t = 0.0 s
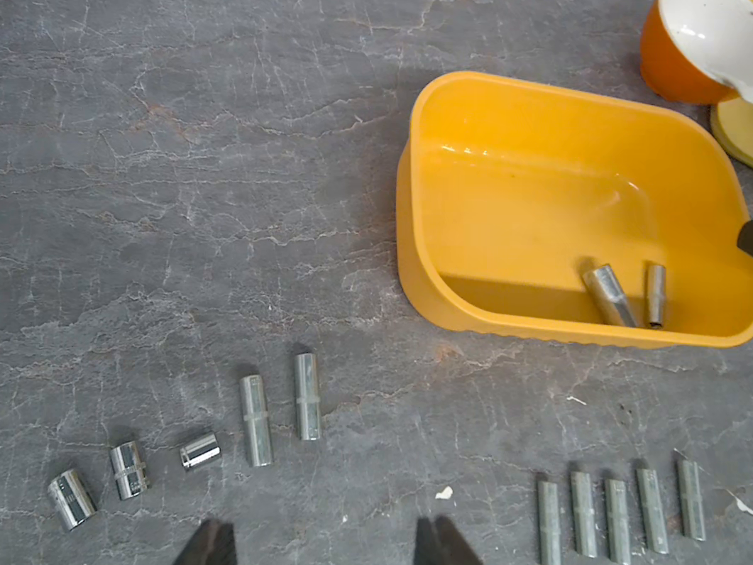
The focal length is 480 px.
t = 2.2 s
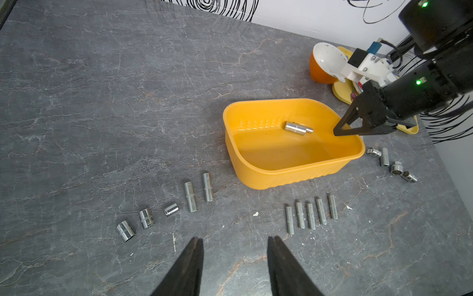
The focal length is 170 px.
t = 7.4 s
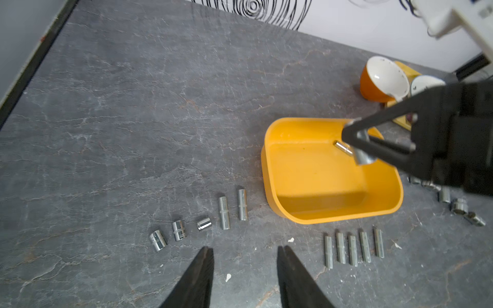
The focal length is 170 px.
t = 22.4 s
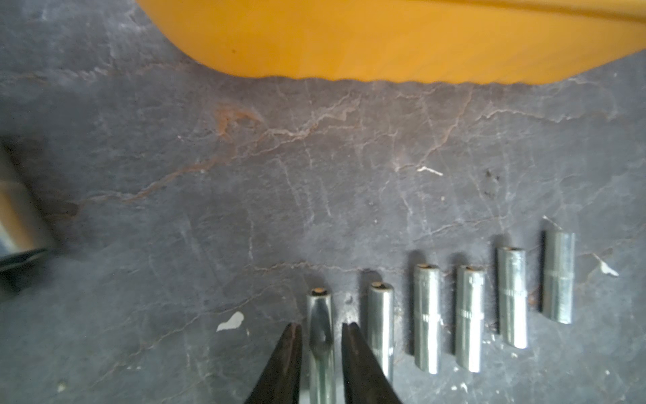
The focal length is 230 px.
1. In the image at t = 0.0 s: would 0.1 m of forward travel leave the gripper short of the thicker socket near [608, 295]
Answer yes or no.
Yes
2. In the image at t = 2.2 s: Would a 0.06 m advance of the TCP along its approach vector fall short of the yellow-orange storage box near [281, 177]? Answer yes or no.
Yes
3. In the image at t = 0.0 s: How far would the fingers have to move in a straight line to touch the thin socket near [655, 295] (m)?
The gap between the jaw tips and the thin socket near [655, 295] is about 0.366 m.
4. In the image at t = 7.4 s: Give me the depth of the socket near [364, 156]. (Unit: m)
Measured from the camera, the socket near [364, 156] is 0.181 m away.
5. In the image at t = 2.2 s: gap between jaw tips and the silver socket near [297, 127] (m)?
The silver socket near [297, 127] lies roughly 0.334 m from the fingertips.
